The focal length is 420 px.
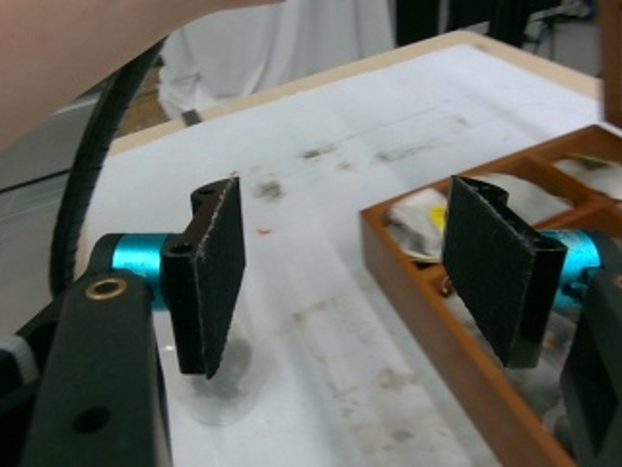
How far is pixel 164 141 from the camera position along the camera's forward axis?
0.493 metres

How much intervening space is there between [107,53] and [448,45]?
54.7 cm

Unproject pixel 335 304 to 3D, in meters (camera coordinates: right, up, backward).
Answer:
(0.016, -0.048, -0.284)

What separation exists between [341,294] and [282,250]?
0.065 m

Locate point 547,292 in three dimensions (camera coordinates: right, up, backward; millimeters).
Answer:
(44, -11, -78)

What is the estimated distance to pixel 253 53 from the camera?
1.684 meters

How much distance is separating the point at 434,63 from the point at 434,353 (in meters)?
0.433

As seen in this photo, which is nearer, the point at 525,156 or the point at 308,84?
the point at 525,156

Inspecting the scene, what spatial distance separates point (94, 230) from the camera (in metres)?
0.384

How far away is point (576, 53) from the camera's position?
201.3 centimetres

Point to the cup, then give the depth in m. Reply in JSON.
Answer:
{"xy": [216, 395], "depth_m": 0.248}

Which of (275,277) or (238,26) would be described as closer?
(275,277)

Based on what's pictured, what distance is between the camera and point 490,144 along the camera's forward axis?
1.287 feet

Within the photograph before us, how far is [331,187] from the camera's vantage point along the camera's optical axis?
0.379 metres

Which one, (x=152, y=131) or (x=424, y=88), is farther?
(x=152, y=131)

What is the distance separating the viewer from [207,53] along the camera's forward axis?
1621 mm

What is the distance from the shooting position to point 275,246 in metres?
0.335

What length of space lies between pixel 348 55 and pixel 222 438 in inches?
73.07
